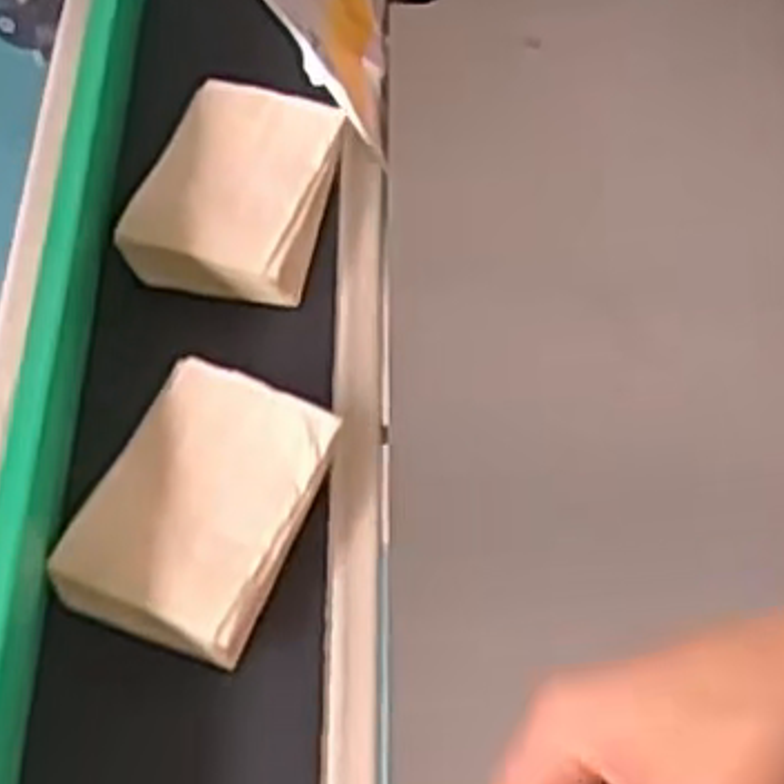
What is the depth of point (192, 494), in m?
0.520
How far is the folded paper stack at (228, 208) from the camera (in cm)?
63.2
